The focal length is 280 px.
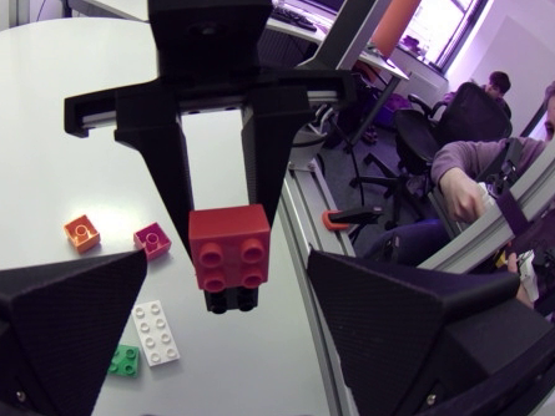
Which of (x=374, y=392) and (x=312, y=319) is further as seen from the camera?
(x=312, y=319)

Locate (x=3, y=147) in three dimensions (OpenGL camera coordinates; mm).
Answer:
(-392, 80, -258)

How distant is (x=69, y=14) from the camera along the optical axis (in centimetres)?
80.7

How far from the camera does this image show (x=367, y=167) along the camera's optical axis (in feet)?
6.433

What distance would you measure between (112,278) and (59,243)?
0.253 metres

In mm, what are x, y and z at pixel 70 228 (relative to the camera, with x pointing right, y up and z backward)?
(-222, -28, -248)

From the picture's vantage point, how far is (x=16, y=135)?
27.9 centimetres

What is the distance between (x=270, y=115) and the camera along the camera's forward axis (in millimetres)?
125

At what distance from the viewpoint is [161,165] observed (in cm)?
12.0

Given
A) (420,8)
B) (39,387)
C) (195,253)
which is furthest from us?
(420,8)

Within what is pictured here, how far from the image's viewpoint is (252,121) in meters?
0.126

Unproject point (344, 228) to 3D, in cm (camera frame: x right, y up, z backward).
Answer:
(9.5, -2.9, -39.1)

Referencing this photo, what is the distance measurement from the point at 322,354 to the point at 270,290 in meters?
0.104

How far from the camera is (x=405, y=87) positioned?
107.39 inches

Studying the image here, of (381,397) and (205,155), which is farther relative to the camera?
(205,155)

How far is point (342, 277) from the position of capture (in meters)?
0.093

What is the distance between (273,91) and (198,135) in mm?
349

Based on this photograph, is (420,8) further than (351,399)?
Yes

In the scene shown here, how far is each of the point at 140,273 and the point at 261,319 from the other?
0.236m

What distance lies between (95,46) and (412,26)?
318.4cm

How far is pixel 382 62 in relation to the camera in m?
1.511

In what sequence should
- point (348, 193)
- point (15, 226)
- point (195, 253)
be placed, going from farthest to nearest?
point (348, 193) → point (15, 226) → point (195, 253)

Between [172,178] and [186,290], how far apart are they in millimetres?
206
